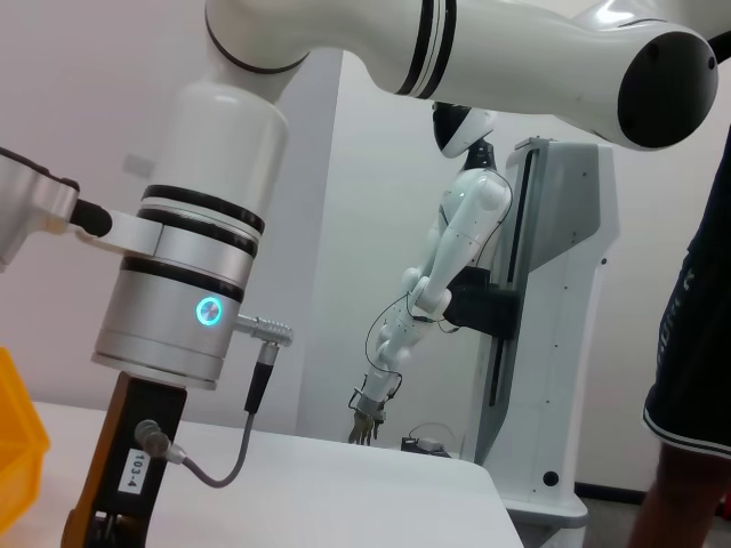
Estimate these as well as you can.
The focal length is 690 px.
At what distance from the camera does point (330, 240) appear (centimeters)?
257 cm

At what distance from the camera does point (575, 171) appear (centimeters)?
190 cm

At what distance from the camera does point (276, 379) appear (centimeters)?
77 cm

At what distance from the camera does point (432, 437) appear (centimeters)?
244 cm

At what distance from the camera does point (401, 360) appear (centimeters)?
191 cm

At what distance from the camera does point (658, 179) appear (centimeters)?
266 cm

